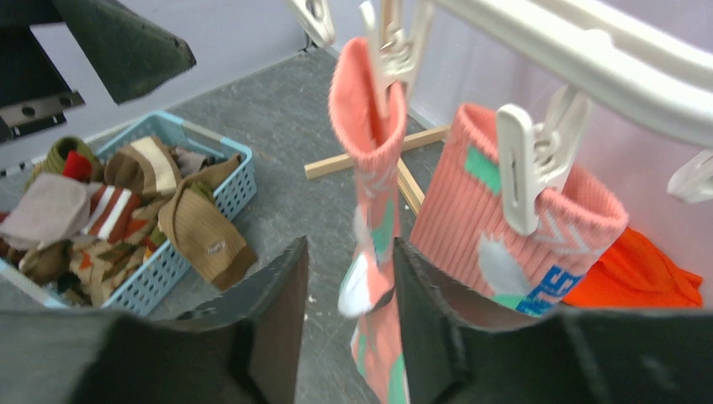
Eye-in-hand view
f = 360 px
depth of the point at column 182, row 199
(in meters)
The camera is 0.450 m from the point at column 182, row 199.
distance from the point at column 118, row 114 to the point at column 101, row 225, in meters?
They're about 0.427 m apart.
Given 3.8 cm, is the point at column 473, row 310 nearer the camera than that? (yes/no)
No.
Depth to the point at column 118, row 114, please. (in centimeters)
Roughly 73.0 cm.
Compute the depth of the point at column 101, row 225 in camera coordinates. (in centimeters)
Around 40.7 cm.
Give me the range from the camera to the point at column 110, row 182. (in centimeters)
I'd say 44.2 cm.
